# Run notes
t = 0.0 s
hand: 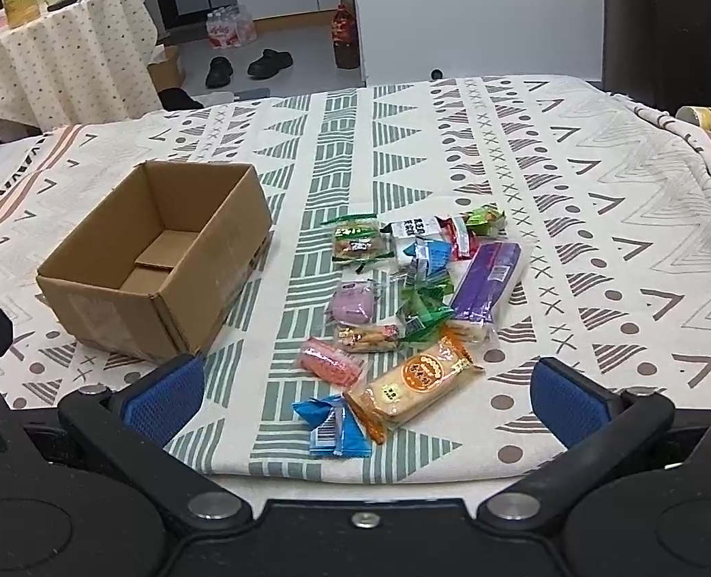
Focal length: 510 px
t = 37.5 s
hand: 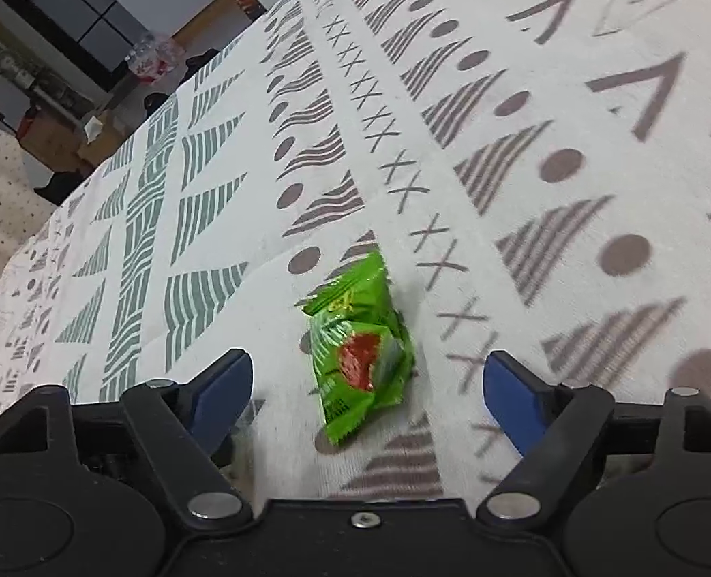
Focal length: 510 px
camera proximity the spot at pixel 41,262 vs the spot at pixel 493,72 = The spot at pixel 493,72.
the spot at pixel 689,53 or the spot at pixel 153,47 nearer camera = The spot at pixel 689,53.
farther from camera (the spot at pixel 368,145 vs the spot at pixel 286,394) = The spot at pixel 368,145.
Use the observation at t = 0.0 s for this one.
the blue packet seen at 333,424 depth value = 14.1in.
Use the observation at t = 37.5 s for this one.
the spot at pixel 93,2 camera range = 97.7in.
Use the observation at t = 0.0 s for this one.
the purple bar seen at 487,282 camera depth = 17.0in.
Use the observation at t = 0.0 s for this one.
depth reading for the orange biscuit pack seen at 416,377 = 14.9in.
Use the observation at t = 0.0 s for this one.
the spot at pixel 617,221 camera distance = 19.7in.
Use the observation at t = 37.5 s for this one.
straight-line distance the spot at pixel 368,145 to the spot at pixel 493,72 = 2.9in.
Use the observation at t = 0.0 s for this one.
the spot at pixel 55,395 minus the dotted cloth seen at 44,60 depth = -18.2in.
